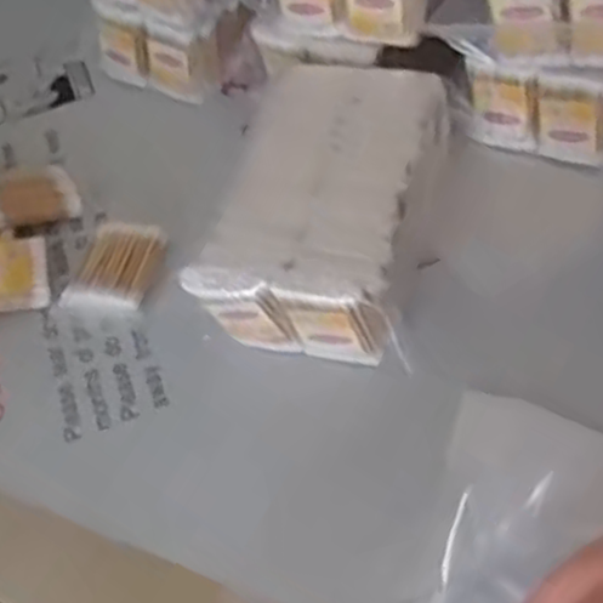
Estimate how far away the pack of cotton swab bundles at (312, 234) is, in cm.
60.5
